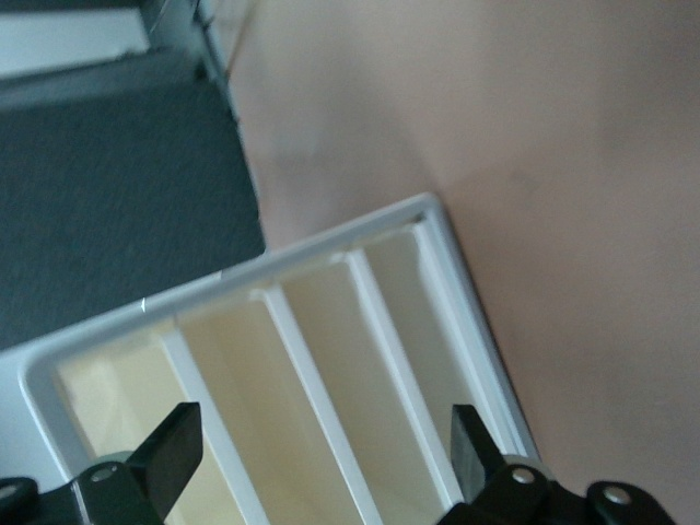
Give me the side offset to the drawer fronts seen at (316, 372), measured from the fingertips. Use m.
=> left: 0.014
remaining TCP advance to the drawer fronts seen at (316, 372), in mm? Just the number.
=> 114
